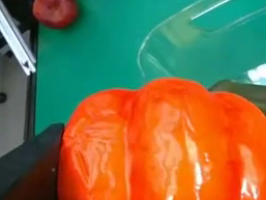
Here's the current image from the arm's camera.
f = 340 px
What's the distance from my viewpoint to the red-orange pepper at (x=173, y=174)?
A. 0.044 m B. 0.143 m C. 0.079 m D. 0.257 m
C
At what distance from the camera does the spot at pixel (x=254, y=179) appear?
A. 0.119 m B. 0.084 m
B
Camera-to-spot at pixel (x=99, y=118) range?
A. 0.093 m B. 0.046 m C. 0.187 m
A
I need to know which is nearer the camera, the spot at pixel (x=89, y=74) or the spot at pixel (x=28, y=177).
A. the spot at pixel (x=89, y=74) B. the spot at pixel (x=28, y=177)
B
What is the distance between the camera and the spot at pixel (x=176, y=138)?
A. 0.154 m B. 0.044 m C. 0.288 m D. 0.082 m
D
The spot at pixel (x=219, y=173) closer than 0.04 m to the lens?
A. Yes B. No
B
